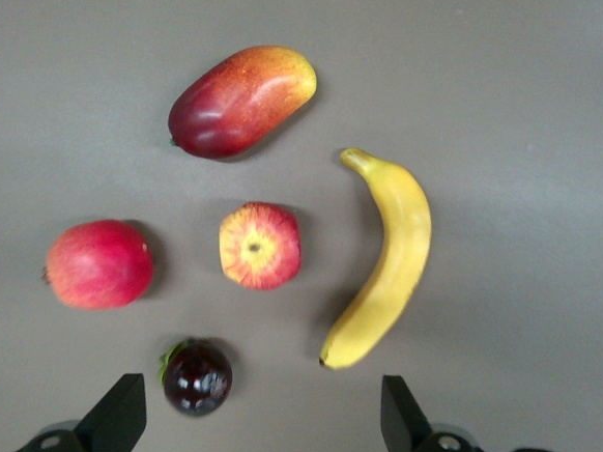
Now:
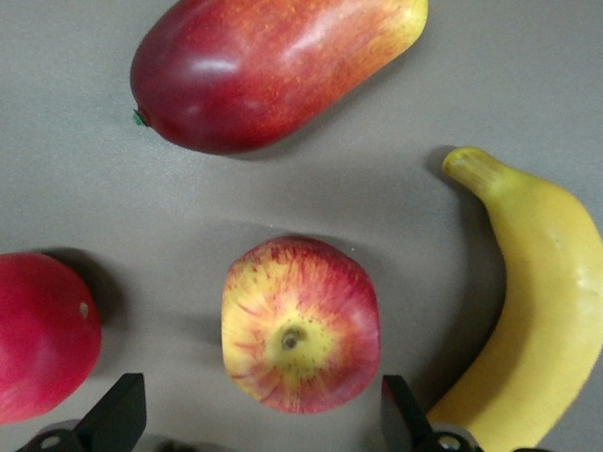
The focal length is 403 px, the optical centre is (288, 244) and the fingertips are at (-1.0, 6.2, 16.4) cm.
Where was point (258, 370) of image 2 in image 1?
[238, 263]
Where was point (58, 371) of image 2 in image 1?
[133, 278]
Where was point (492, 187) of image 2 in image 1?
[364, 168]
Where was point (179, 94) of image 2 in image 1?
[193, 130]
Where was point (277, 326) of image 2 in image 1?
[246, 239]
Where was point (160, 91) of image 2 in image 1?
[184, 128]
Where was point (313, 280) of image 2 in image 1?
[263, 215]
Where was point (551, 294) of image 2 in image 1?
[397, 223]
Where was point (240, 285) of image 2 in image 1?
[227, 221]
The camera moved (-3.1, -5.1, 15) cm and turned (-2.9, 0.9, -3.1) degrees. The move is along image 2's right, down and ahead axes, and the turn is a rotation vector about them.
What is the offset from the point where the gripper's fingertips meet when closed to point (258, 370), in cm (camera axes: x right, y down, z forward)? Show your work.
In image 1: (238, 263)
Lens distortion: small
Corrected for the turn = (238, 263) rotated by (2.9, -0.9, 3.1) degrees = (231, 240)
Disparity in y = 240 - 370 = -130 px
Pixels from centre = 240 - 244 = -4 px
Depth = (focal length * move down - pixels from centre * move ahead) / disparity = (403 * (-5.1) - (-4) * 15) / (-130) = (-2055.3 - (-60)) / (-130) = -1995.3 / (-130) = 15.3 cm
Right of the camera = (x - centre x) * depth / focal length = (258 - 288) * 15.3 / 403 = -1.1 cm
Down from the camera = (y - centre y) * depth / focal length = (370 - 244) * 15.3 / 403 = 4.8 cm
From the fingertips = (right, down, depth) - fingertips = (-1.1, 4.8, 15.3) - (-1.0, 6.2, 16.4) = (-0.1, -1.4, -1.1) cm
Between the fingers? maybe
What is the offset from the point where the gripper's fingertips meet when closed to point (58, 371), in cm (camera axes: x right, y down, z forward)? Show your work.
In image 1: (133, 278)
Lens distortion: small
Corrected for the turn = (133, 278) rotated by (2.9, -0.9, 3.1) degrees = (125, 249)
Disparity in y = 249 - 371 = -122 px
Pixels from centre = 249 - 244 = 5 px
Depth = (focal length * move down - pixels from centre * move ahead) / disparity = (403 * (-5.1) - 5 * 15) / (-122) = (-2055.3 - 75) / (-122) = -2130.3 / (-122) = 17.5 cm
Right of the camera = (x - centre x) * depth / focal length = (58 - 288) * 17.5 / 403 = -10.0 cm
Down from the camera = (y - centre y) * depth / focal length = (371 - 244) * 17.5 / 403 = 5.5 cm
From the fingertips = (right, down, depth) - fingertips = (-10.0, 5.5, 17.5) - (-1.0, 6.2, 16.4) = (-9.0, -0.7, 1.1) cm
Between the fingers? no
